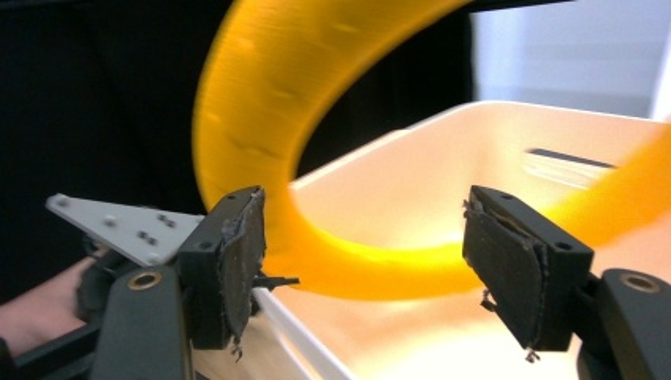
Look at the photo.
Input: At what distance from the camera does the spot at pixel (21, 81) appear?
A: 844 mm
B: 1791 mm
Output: A
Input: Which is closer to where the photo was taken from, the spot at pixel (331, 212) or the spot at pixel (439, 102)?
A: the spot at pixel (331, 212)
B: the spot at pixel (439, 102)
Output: A
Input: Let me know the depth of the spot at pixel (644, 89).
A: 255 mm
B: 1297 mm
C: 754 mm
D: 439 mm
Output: B
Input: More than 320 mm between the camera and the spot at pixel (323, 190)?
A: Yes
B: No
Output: B
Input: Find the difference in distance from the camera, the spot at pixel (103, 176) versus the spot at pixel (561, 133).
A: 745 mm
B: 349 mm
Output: A
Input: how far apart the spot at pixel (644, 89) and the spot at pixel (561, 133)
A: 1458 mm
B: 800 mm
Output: A
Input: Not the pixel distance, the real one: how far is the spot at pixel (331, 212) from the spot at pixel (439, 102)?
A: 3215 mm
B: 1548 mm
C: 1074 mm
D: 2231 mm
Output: B
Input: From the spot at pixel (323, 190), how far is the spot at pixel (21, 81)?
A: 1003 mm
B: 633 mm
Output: A
